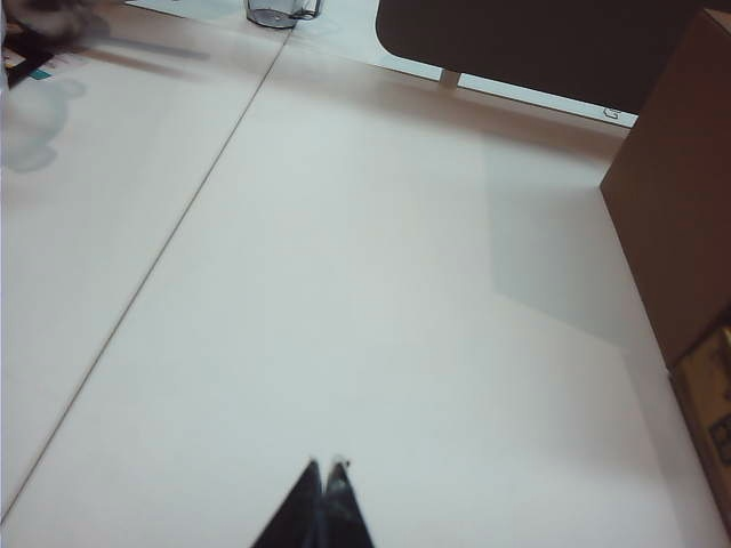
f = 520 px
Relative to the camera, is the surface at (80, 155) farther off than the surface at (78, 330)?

yes

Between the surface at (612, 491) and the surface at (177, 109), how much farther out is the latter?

191 mm

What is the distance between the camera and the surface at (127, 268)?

332 mm

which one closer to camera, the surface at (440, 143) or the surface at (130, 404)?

the surface at (130, 404)

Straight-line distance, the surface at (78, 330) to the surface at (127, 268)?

53 mm

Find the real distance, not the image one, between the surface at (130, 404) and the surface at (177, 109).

311 mm

